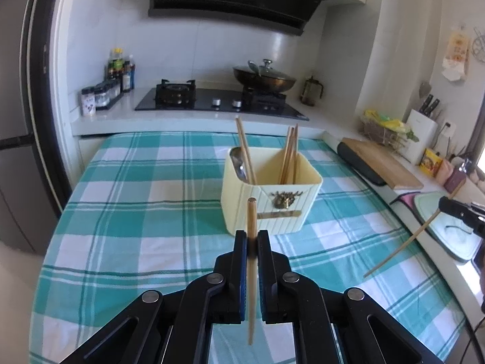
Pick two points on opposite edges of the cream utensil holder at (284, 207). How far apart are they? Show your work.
Physical size: about 17.4 cm
Opposite edges: (271, 148), (271, 234)
Apparent size = 234 - 148 = 86 px
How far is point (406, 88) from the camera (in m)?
0.754
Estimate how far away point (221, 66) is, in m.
1.098
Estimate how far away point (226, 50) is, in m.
1.041
